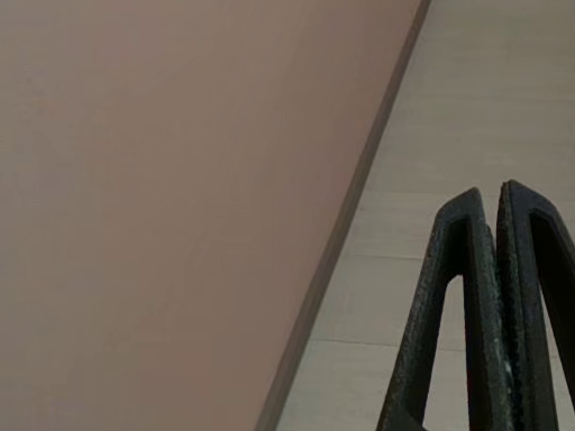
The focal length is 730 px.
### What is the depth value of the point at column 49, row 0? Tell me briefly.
Estimated at 51.4 cm.

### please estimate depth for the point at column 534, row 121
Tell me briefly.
Estimated at 153.5 cm.

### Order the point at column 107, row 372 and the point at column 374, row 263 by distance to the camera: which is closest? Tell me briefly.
The point at column 107, row 372.

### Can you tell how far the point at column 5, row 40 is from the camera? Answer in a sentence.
Its depth is about 47.6 cm.

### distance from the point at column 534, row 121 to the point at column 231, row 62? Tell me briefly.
Roughly 94.3 cm.

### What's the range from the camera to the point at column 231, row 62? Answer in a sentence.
It's about 80.0 cm away.

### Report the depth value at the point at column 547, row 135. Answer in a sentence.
It's about 148.2 cm away.

